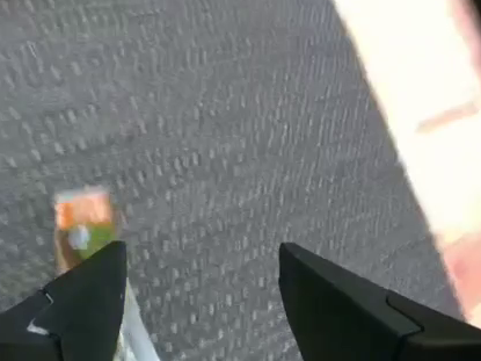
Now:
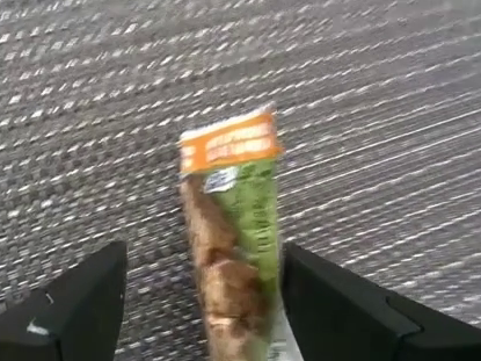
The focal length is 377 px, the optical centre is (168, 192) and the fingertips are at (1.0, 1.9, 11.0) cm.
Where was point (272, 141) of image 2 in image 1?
[108, 211]
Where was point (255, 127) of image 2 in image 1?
[99, 200]
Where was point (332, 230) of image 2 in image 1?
[154, 273]
